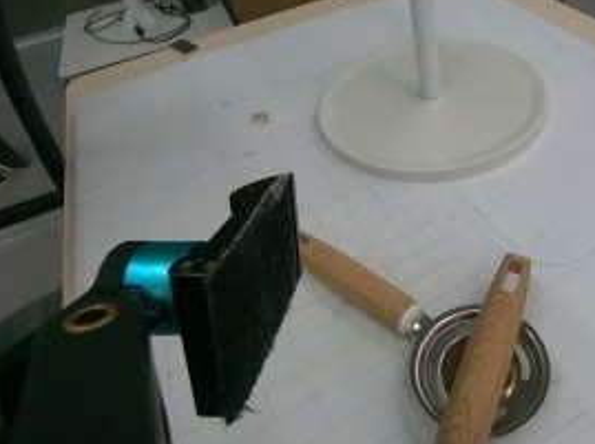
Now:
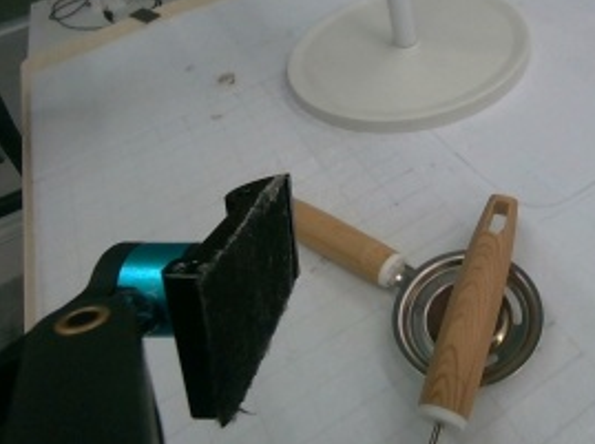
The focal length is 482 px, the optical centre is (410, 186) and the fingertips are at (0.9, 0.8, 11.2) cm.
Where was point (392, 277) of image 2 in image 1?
[411, 325]
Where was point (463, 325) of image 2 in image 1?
[476, 379]
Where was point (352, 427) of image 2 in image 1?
out of view
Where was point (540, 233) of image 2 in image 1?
[551, 291]
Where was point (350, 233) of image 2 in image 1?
[373, 279]
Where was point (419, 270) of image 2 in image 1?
[436, 320]
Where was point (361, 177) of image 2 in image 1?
[384, 225]
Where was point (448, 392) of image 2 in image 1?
[459, 443]
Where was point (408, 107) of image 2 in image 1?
[431, 158]
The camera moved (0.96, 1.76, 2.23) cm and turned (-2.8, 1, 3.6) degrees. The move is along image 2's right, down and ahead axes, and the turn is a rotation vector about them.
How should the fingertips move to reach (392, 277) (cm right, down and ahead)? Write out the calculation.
Match in image 1: (411, 325)
Lens distortion: small
With the camera's turn undone = (411, 325) rotated by (2.8, -1, -3.6) degrees = (411, 300)
Shift in y = 300 - 277 = 23 px
Pixels from centre = 300 - 186 = 114 px
Depth = (focal length * move down - pixels from centre * move ahead) / shift = (482 * 1.76 - 114 * 2.23) / 23 = (848.32 - 254.22) / 23 = 594.1 / 23 = 25.8 cm
Right of the camera = (x - centre x) * depth / focal length = (392 - 410) * 25.8 / 482 = -1.0 cm
Down from the camera = (y - centre y) * depth / focal length = (277 - 186) * 25.8 / 482 = 4.9 cm
From the fingertips = (right, down, depth) - fingertips = (-1.0, 4.9, 25.8) - (0.9, 0.8, 11.2) = (-1.9, 4.1, 14.6) cm
Between the fingers? no
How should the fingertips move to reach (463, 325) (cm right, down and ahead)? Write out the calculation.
Match in image 1: (476, 379)
Lens distortion: small
With the camera's turn undone = (476, 379) rotated by (2.8, -1, -3.6) degrees = (477, 348)
Shift in y = 348 - 325 = 23 px
Pixels from centre = 348 - 186 = 162 px
Depth = (focal length * move down - pixels from centre * move ahead) / shift = (482 * 1.76 - 162 * 2.23) / 23 = (848.32 - 361.26) / 23 = 487.06 / 23 = 21.2 cm
Right of the camera = (x - centre x) * depth / focal length = (463 - 410) * 21.2 / 482 = 2.3 cm
Down from the camera = (y - centre y) * depth / focal length = (325 - 186) * 21.2 / 482 = 6.1 cm
From the fingertips = (right, down, depth) - fingertips = (2.3, 6.1, 21.2) - (0.9, 0.8, 11.2) = (1.4, 5.3, 10.0) cm
Between the fingers? no
